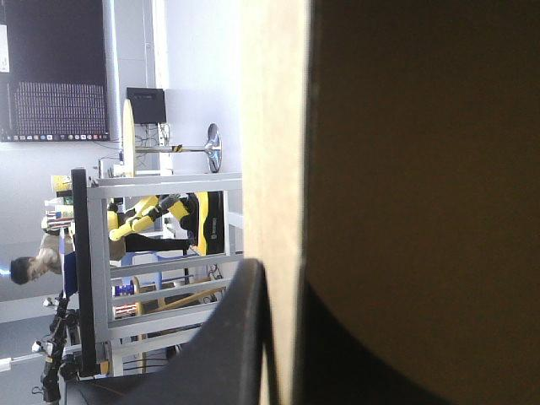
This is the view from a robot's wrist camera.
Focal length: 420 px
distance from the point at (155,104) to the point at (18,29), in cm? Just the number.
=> 162.8
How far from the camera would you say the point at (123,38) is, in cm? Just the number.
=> 450.4
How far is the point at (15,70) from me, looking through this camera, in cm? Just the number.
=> 433.0
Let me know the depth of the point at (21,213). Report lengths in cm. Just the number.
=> 444.4
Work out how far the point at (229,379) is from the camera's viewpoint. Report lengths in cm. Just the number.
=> 6.4
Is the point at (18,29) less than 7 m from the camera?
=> yep
